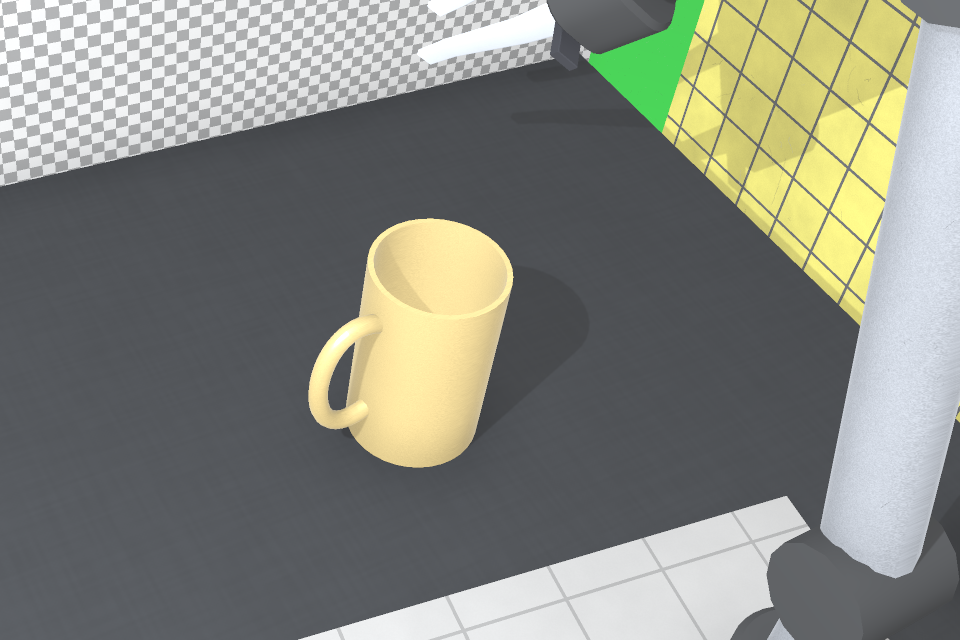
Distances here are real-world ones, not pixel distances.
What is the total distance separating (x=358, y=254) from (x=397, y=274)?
0.427 ft

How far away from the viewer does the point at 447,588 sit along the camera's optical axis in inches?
27.29

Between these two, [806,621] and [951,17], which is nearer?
[951,17]

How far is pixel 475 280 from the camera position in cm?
73.3

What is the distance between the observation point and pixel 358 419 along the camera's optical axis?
0.73 metres

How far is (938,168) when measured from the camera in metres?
0.47

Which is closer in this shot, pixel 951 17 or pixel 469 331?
pixel 951 17

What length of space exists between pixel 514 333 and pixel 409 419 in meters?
0.14

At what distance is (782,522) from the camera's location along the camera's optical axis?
29.86 inches

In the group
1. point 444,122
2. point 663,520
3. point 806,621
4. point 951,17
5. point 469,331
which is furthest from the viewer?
point 444,122

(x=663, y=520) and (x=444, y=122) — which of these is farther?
(x=444, y=122)

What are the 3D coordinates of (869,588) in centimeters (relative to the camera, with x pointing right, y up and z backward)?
(16.1, -11.1, -56.6)

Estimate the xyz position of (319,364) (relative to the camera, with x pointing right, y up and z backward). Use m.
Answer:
(-0.079, -0.022, -0.677)

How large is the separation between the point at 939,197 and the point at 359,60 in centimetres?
53.9

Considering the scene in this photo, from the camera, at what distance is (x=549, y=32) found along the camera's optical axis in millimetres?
703

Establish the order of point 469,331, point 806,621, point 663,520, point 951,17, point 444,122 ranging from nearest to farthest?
point 951,17 → point 806,621 → point 469,331 → point 663,520 → point 444,122

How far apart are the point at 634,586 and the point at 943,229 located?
0.29 meters

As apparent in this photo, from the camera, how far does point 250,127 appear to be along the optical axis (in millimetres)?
929

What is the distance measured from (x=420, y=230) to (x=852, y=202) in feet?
1.55

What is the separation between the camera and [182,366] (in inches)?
30.27

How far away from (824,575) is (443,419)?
0.744 ft

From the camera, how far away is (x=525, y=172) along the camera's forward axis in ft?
3.10

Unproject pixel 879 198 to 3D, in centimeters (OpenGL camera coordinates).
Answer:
(30.3, 9.2, -103.6)
